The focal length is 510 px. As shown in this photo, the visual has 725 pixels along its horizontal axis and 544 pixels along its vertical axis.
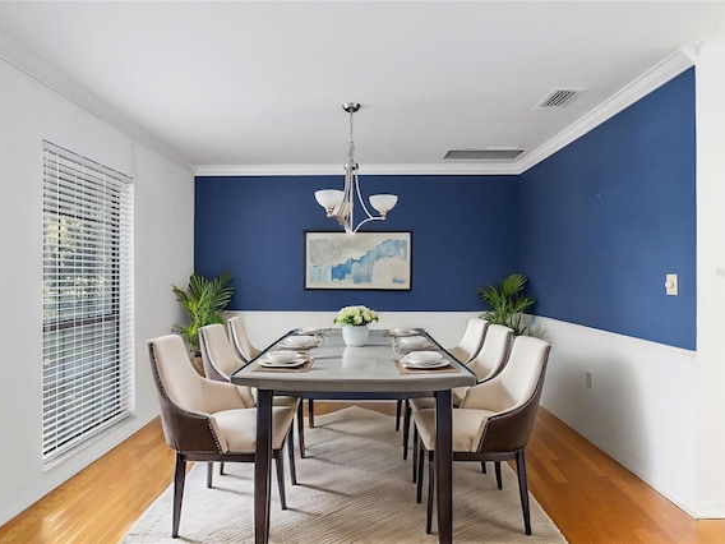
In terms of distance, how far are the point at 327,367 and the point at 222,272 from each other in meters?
3.48

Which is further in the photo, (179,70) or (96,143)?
(96,143)

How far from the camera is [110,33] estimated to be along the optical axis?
8.41 feet

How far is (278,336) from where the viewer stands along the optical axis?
5.88 metres

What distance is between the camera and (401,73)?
3.09 m

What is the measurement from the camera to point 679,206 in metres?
2.95

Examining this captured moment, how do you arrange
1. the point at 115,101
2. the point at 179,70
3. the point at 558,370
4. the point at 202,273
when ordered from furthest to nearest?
the point at 202,273, the point at 558,370, the point at 115,101, the point at 179,70

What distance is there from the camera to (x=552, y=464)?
11.5 ft

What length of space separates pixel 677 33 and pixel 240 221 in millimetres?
4493

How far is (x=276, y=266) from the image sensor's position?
19.3 feet

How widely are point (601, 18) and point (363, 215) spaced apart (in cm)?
366

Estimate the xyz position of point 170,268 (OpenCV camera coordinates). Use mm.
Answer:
(-1953, -32, 5138)

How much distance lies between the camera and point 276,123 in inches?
162

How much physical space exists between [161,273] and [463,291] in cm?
327

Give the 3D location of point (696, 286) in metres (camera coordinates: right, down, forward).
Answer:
(1.81, 0.08, 2.80)

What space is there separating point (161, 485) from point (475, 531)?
1.87 meters

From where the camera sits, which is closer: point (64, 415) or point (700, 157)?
point (700, 157)

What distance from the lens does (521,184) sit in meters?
5.82

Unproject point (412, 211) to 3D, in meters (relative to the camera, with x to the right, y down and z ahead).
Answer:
(0.58, -0.70, 5.89)

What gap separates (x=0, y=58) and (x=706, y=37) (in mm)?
3701

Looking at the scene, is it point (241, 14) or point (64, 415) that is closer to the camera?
point (241, 14)

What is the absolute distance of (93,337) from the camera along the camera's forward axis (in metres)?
3.72

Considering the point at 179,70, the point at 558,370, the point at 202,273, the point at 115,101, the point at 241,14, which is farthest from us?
the point at 202,273
